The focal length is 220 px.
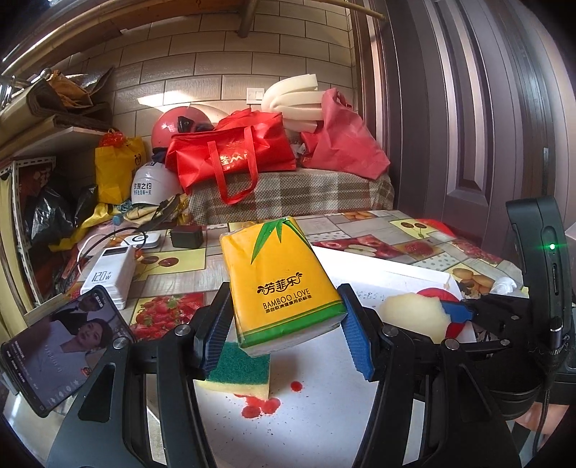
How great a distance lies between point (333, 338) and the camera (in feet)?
0.691

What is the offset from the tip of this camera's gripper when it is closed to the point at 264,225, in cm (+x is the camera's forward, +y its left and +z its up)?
(0.0, 1.2, 4.1)

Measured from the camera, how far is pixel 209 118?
74.5 centimetres

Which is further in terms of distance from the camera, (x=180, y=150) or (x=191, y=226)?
(x=180, y=150)

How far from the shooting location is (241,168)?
0.622 m

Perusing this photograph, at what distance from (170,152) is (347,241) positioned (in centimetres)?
57.7

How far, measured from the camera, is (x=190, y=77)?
759mm

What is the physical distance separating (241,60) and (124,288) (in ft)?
3.461

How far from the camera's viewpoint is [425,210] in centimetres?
85.0

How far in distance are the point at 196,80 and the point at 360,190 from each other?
0.868 metres

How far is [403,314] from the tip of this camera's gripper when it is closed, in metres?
0.106

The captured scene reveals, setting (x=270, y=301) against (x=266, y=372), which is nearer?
(x=270, y=301)

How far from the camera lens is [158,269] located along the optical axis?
34.4 centimetres

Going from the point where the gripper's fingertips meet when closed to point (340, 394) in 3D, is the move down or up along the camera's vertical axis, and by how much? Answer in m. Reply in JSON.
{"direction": "down", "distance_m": 0.096}

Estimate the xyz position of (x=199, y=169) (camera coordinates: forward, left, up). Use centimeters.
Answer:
(59.6, 24.9, 19.5)

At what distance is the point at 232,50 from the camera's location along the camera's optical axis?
76.1 cm

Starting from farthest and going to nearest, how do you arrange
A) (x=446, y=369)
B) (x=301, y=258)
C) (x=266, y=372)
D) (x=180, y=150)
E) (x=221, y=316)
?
(x=180, y=150), (x=266, y=372), (x=301, y=258), (x=221, y=316), (x=446, y=369)

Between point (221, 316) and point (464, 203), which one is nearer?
point (221, 316)

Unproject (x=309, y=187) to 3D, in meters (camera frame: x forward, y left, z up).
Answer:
(0.721, -0.080, 0.159)

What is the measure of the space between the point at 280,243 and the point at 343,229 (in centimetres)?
44.4

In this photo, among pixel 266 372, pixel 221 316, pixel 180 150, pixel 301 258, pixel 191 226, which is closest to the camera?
pixel 221 316

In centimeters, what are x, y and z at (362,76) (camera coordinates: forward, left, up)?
(80.0, -36.3, 74.9)

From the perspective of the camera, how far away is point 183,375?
0.053 m

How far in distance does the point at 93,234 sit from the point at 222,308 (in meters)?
0.836

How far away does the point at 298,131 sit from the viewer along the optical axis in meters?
0.801

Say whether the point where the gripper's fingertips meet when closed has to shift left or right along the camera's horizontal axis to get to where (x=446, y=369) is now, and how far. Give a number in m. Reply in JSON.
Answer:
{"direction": "right", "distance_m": 0.056}

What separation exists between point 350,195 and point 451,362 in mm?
723
